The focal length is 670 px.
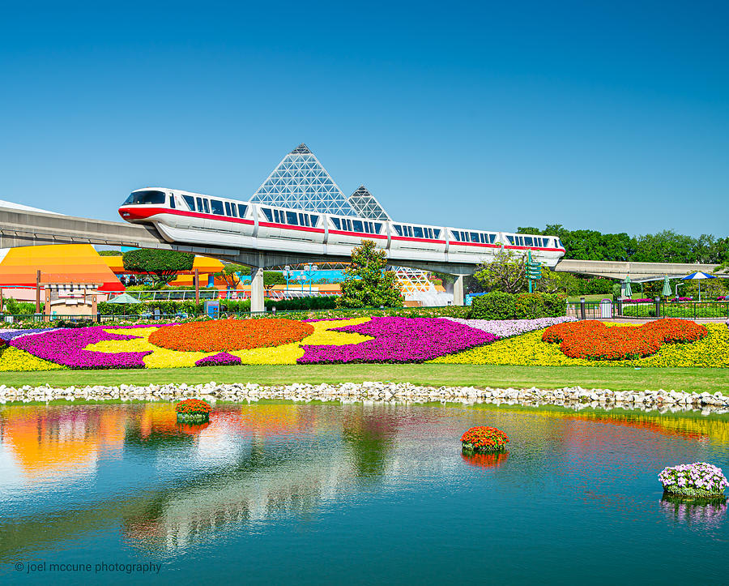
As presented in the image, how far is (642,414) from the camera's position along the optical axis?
2081 centimetres

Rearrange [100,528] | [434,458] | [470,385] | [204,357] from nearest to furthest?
[100,528]
[434,458]
[470,385]
[204,357]

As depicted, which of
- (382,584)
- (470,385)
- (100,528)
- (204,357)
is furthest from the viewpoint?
(204,357)

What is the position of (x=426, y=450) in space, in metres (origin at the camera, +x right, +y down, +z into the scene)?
(1.55, 3.93, 16.83)

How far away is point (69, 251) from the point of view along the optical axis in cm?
7681

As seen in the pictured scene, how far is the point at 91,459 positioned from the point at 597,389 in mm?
16527

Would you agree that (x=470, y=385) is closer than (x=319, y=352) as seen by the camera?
Yes

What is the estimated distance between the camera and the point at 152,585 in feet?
32.3

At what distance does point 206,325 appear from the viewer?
35625mm

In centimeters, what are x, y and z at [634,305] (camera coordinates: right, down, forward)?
(1908, 86, 4753)

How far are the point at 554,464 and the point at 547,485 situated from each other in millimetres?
1577

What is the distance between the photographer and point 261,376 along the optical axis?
2745 cm

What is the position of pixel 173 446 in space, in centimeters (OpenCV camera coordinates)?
(-499, 401, 1762)

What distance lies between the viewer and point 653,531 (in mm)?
11586

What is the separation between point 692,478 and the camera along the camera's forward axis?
43.0ft

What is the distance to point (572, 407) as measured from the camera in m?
22.4

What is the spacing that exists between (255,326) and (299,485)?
71.5 feet

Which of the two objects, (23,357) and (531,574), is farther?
(23,357)

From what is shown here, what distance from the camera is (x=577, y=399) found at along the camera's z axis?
76.3ft

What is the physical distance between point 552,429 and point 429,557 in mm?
9218

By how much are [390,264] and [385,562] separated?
56511 mm

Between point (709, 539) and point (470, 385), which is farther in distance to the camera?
point (470, 385)

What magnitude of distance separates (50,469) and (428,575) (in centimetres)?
980
